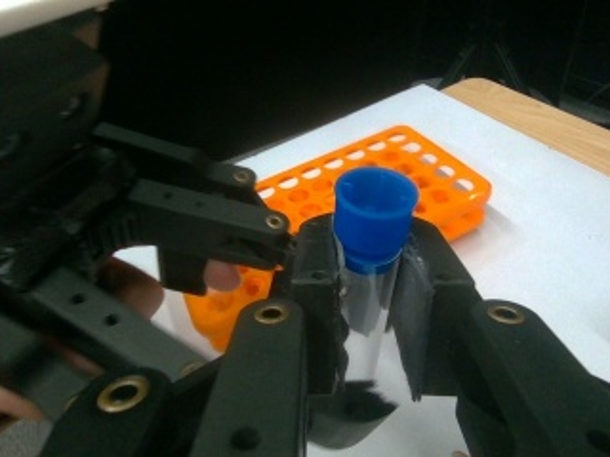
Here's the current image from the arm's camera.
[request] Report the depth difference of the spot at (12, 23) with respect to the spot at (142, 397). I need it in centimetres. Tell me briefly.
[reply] The spot at (12, 23) is farther by 4.4 cm.
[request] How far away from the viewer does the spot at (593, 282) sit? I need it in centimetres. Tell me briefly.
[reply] 29.3 cm.
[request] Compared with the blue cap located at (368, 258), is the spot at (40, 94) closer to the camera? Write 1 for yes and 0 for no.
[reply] 0
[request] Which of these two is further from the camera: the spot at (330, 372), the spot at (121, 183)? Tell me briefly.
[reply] That would be the spot at (121, 183).
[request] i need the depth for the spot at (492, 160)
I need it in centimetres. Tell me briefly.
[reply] Close to 41.1 cm.
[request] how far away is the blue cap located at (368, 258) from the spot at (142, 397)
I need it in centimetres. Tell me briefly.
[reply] Around 4.1 cm, point to point.
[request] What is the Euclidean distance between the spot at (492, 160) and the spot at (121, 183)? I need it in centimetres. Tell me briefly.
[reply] Roughly 37.7 cm.
